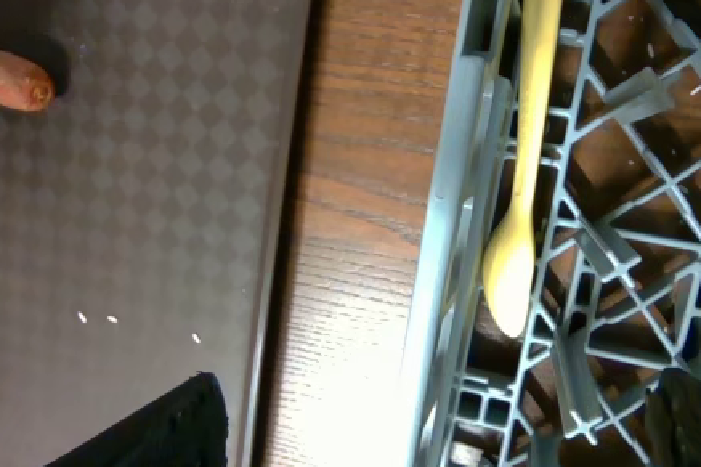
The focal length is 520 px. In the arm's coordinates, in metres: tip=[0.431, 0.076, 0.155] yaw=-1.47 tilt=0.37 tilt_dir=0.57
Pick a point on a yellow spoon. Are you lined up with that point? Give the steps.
Yellow spoon: at (509, 257)
Where the gripper would land: (483, 276)
Gap right in the image ≈ 0.011 m
Gap up in the image ≈ 0.009 m
Image right, in the arm's axes = (cos(yaw), sin(yaw)) = (cos(-1.47), sin(-1.47)) = (0.101, -0.995)
Image up, in the arm's axes = (-sin(yaw), cos(yaw)) = (0.995, 0.101)
Move = gap right * image right + gap up * image up = 0.011 * (0.101, -0.995) + 0.009 * (0.995, 0.101) = (0.010, -0.010) m
New position = tip + move = (0.431, 0.076) + (0.010, -0.010) = (0.441, 0.066) m
Distance to move = sqrt(0.010^2 + (-0.010)^2) = 0.014 m
Lined up (within 0.02 m)? 0.014 < 0.02, so yes
